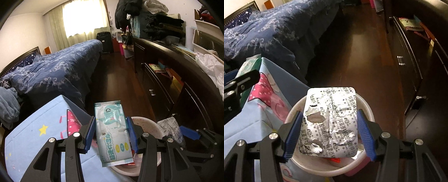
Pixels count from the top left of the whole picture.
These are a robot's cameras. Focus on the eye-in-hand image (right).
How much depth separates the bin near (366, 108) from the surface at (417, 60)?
about 11.8 centimeters
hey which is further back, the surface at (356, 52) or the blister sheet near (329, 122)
the surface at (356, 52)
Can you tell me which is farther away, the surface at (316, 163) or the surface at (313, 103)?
the surface at (316, 163)
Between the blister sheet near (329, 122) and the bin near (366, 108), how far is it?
about 15.3 centimeters
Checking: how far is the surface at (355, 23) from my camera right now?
about 150.7 centimeters
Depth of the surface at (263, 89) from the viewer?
about 28.3 centimeters
